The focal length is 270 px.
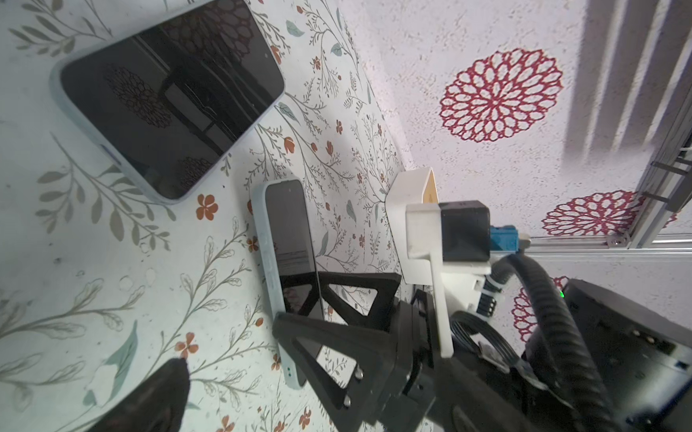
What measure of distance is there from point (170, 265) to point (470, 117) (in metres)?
0.544

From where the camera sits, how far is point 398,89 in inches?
19.73

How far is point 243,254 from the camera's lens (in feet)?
0.614

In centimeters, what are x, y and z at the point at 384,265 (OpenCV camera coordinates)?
(5.8, 7.4, 43.7)

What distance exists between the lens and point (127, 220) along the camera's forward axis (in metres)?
0.123

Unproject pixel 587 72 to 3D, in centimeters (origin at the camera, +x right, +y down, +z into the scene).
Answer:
(34.6, -19.3, 44.1)

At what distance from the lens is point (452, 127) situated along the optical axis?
554 millimetres

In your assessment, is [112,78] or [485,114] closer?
[112,78]

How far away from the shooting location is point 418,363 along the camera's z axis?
0.505 ft

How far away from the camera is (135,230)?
0.126 meters

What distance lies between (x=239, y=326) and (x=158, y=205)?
94 millimetres

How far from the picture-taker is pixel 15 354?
86mm

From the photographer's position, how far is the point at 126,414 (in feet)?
0.200

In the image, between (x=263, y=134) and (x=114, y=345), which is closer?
(x=114, y=345)

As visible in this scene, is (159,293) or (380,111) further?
(380,111)

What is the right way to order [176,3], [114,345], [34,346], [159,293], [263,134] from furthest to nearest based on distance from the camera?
[263,134], [176,3], [159,293], [114,345], [34,346]

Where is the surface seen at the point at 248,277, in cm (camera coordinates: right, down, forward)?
(-7.4, 4.3, 19.0)

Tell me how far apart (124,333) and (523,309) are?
34.01 inches

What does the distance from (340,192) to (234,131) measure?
16.5cm

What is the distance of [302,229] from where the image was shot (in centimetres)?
21.7

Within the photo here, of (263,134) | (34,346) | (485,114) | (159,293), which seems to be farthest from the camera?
(485,114)

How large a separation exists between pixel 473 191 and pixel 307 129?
21.32 inches

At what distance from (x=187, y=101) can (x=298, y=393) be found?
0.232 m
